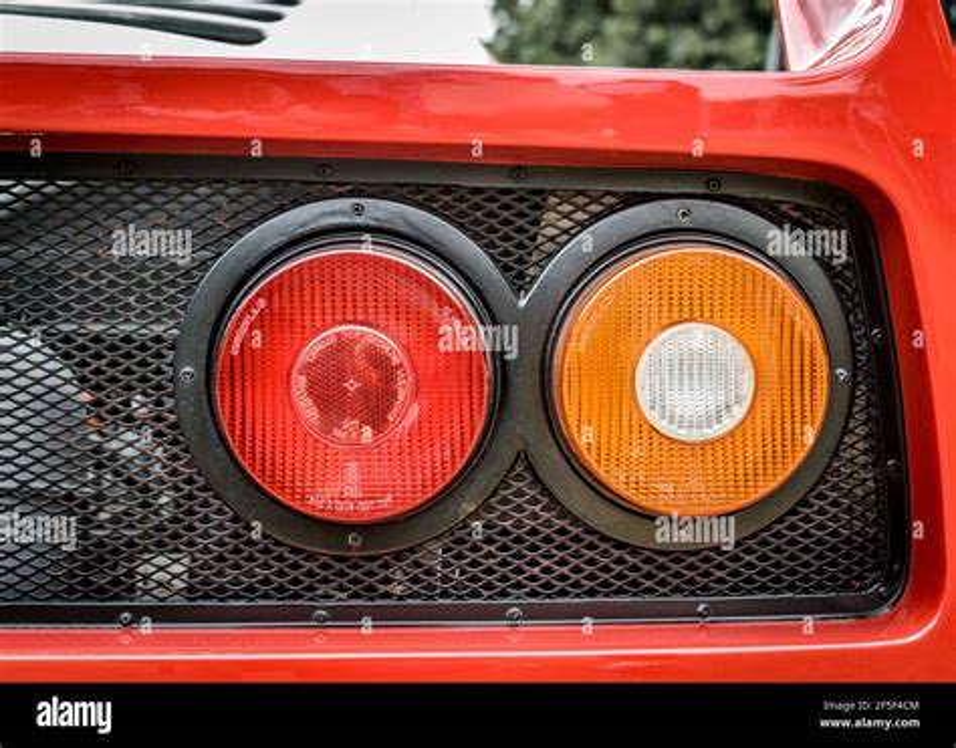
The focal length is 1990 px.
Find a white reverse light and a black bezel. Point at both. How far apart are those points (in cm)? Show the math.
White reverse light: at (694, 382), depth ≈ 84.7 cm
Black bezel: at (245, 277), depth ≈ 86.6 cm
Difference in the image plane ≈ 19.9 cm
Depth difference = 86.6 - 84.7 = 1.9 cm
Distance = √(difference in the image plane² + depth difference²) = √(19.9² + 1.9²) = 20.0 cm
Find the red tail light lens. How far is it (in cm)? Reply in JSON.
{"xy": [351, 384], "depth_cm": 84.7}
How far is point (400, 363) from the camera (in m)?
0.851
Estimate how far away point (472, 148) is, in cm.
85.5
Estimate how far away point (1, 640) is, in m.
0.867
